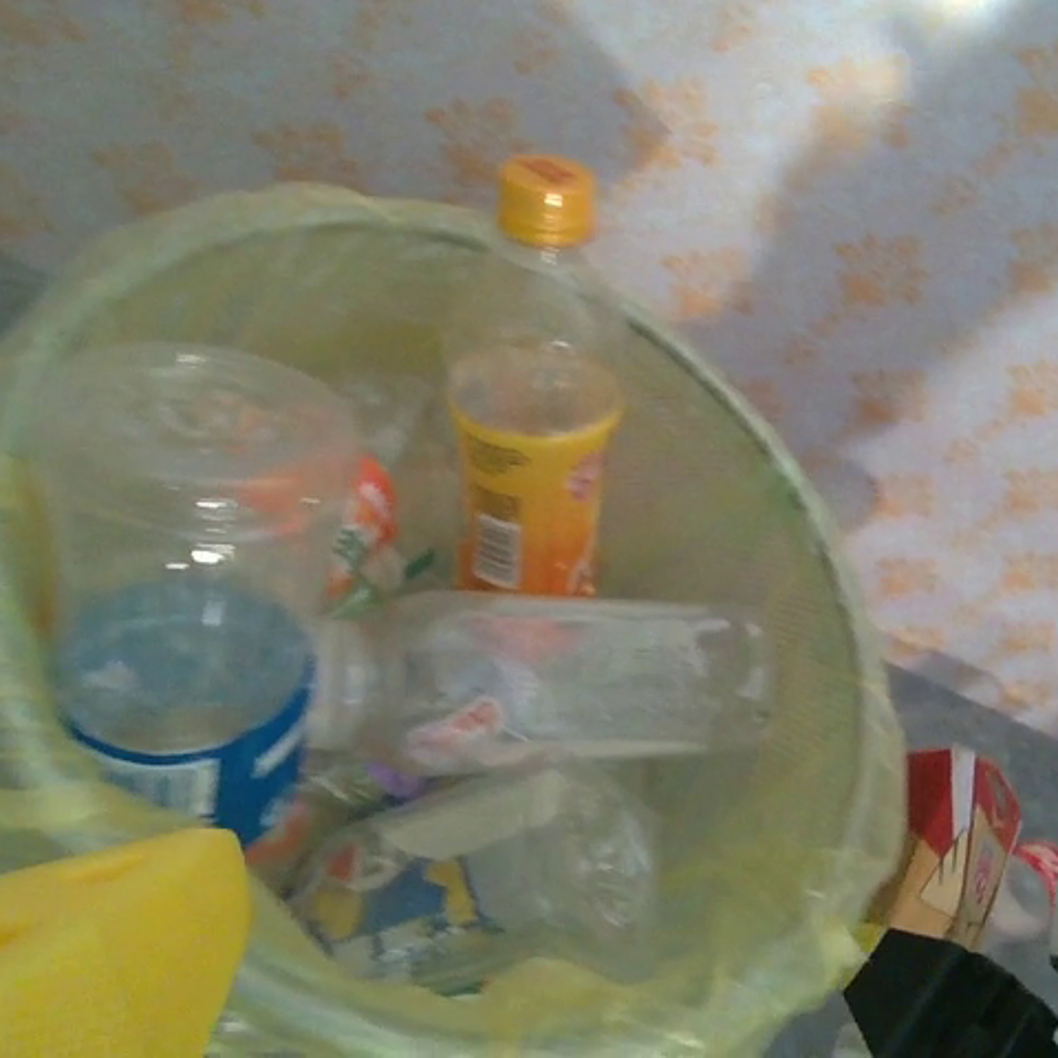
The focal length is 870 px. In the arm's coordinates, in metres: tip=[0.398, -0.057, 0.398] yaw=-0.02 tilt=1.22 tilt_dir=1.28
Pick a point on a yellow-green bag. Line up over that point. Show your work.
Yellow-green bag: at (322, 281)
Spot straight below the gripper: (316, 1021)
Error right in the image ≈ -0.051 m
Error up in the image ≈ 0.208 m
Image right, in the arm's axes = (cos(yaw), sin(yaw)) = (cos(-0.02), sin(-0.02)) = (1.000, -0.020)
Image up, in the arm's axes = (-sin(yaw), cos(yaw)) = (0.020, 1.000)
Move = error right · image right + error up · image up = -0.051 · (1.000, -0.020) + 0.208 · (0.020, 1.000) = (-0.047, 0.209) m
New position = tip + move = (0.398, -0.057) + (-0.047, 0.209) = (0.351, 0.152) m
Length of the move = √((-0.047)² + 0.209²) = 0.214 m
Lined up before moving (within 0.02 m)? 0.214 ≥ 0.02, so no
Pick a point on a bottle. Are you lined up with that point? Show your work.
Bottle: at (538, 331)
Spot straight below the gripper: (316, 1021)
Error right in the image ≈ 0.014 m
Error up in the image ≈ 0.199 m
Image right, in the arm's axes = (cos(yaw), sin(yaw)) = (cos(-0.02), sin(-0.02)) = (1.000, -0.020)
Image up, in the arm's axes = (-sin(yaw), cos(yaw)) = (0.020, 1.000)
Move = error right · image right + error up · image up = 0.014 · (1.000, -0.020) + 0.199 · (0.020, 1.000) = (0.018, 0.199) m
New position = tip + move = (0.398, -0.057) + (0.018, 0.199) = (0.416, 0.142) m
Length of the move = √(0.018² + 0.199²) = 0.200 m
Lined up (within 0.02 m)? 0.200 ≥ 0.02, so no
